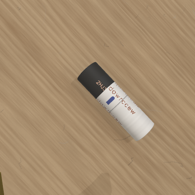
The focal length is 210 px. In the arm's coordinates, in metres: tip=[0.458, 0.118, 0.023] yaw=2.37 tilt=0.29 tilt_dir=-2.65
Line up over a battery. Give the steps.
Battery: pixel (115, 101)
Spot straight below the gripper: (101, 150)
Offset right in the picture ≈ 0.011 m
Offset up in the picture ≈ 0.042 m
Picture right, in the arm's axes = (cos(yaw), sin(yaw)) = (cos(2.37), sin(2.37)) = (-0.717, 0.697)
Picture up, in the arm's axes = (-sin(yaw), cos(yaw)) = (-0.697, -0.717)
Move = offset right × picture right + offset up × picture up = 0.011 × (-0.717, 0.697) + 0.042 × (-0.697, -0.717) = (-0.037, -0.022) m
New position = tip + move = (0.458, 0.118) + (-0.037, -0.022) = (0.421, 0.096) m
Distance to move = √((-0.037)² + (-0.022)²) = 0.043 m
Lined up already (within 0.02 m)? 0.043 ≥ 0.02, so no
